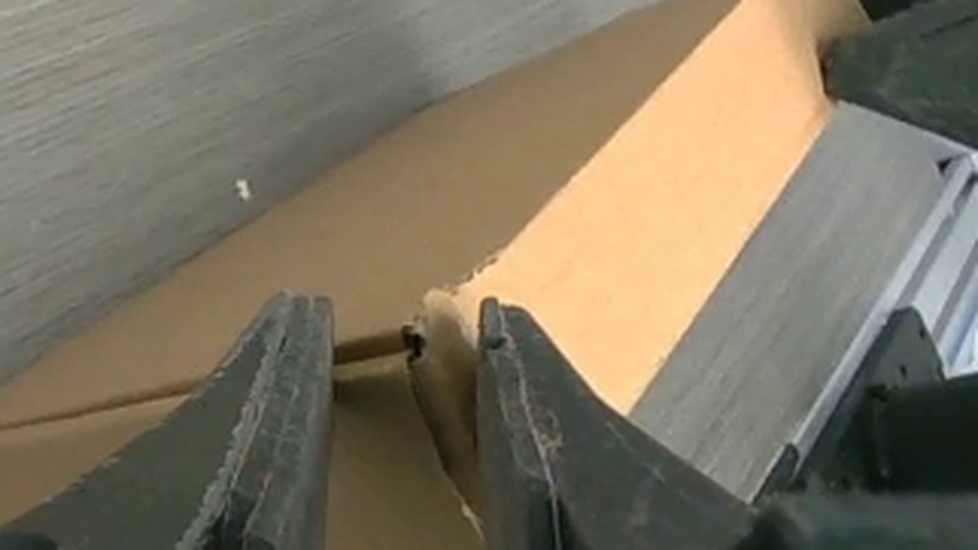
Relative to my fingers, the cardboard seen at x=590, y=186 is on my right.
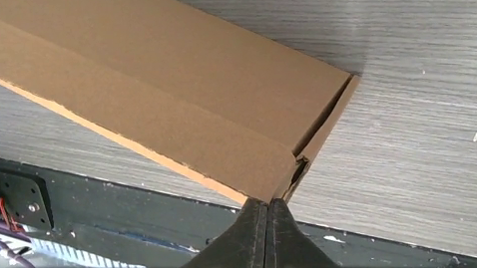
Relative to my fingers, the cardboard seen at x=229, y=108 is on my left.
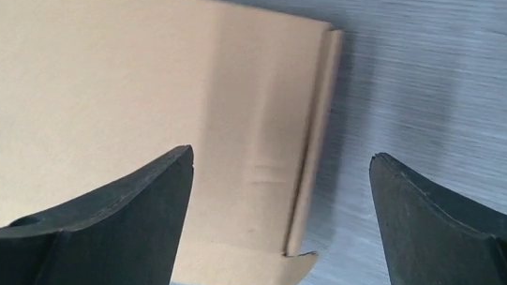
Relative to my fingers, the cardboard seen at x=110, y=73 is on my left.
